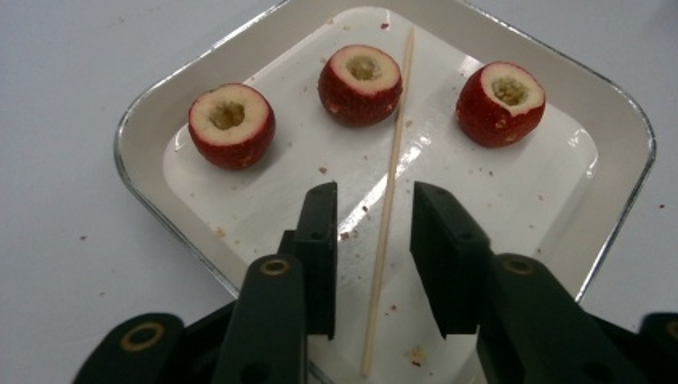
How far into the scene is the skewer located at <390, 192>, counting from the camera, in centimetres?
12.6 centimetres.
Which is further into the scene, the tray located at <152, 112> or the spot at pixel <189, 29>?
The spot at pixel <189, 29>.
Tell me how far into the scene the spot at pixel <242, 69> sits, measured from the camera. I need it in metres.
0.144 metres.
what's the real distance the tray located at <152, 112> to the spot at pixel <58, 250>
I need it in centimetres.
5.6 centimetres.
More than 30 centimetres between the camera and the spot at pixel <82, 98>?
No.
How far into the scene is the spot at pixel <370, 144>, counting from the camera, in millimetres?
135 millimetres.
